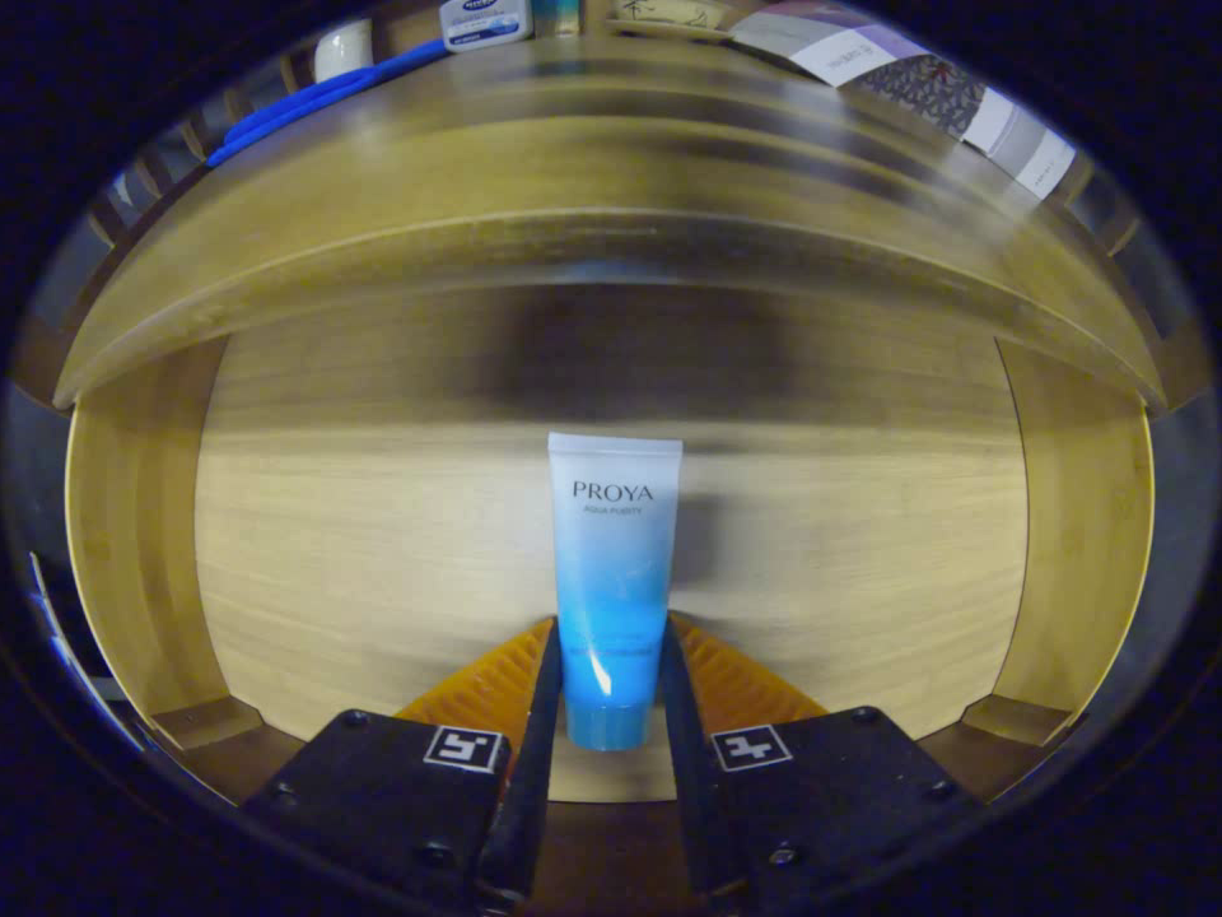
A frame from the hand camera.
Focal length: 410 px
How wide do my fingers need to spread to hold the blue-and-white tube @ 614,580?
~32 mm
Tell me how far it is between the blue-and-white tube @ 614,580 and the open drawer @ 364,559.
~100 mm
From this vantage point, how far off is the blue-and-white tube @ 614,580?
~107 mm
